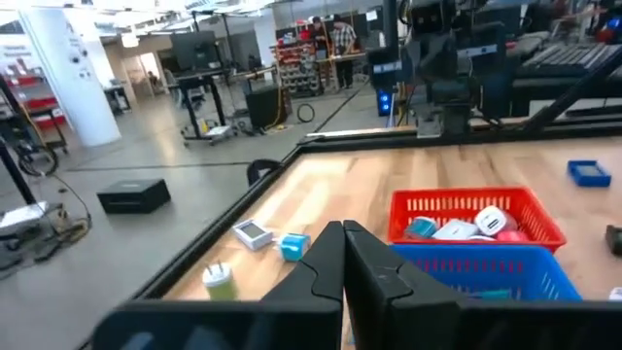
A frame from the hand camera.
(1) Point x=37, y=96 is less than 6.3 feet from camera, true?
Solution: nope
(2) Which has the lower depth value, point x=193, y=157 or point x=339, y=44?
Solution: point x=193, y=157
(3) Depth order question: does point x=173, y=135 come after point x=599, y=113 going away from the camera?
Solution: yep
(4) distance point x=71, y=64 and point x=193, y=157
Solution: about 8.6 feet
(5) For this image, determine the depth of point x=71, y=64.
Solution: about 15.1 feet
